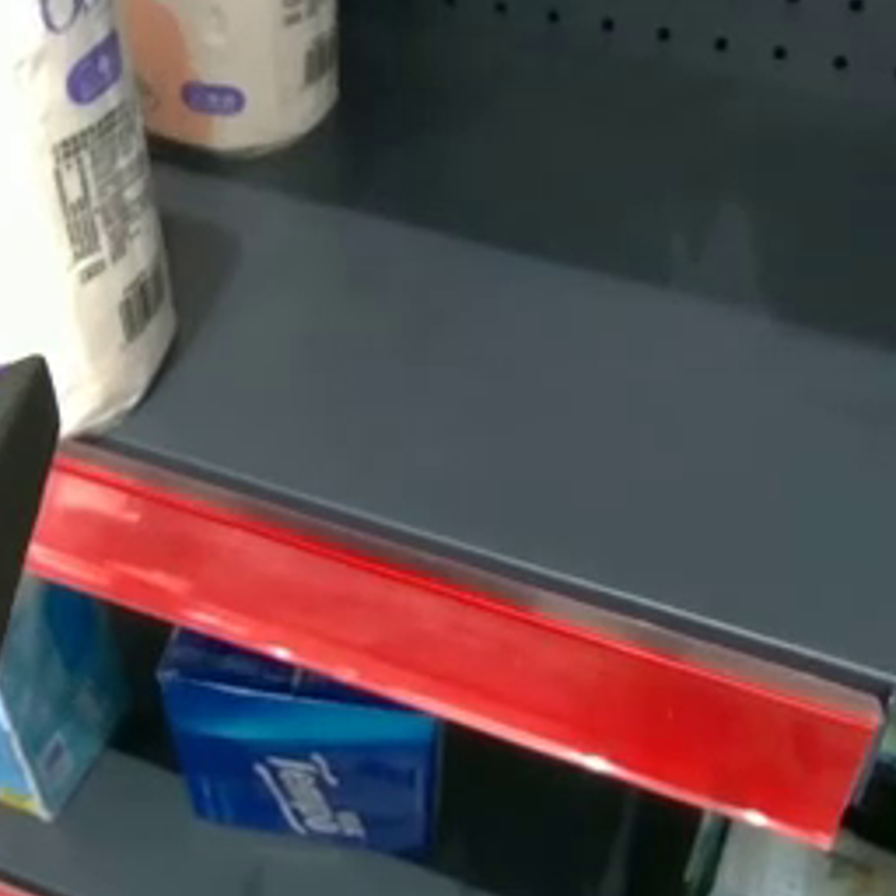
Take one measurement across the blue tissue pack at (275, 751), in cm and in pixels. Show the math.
True size ~ 14.0 cm
Edge pixels: (169, 714), (433, 808)
Size in pixels = sqrt((433 - 169)**2 + (808 - 714)**2) = 280 px
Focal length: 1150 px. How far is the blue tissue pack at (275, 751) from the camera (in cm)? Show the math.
Depth = focal length * true size / size in pixels = 1150 * 14.0 / 280 = 57.5 cm
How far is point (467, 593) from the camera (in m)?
0.300
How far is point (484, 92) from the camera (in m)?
0.464
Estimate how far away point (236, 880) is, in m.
0.631
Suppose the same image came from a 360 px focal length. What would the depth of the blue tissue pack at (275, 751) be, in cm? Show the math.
Depth = focal length * true size / size in pixels = 360 * 14.0 / 280 = 18.0 cm
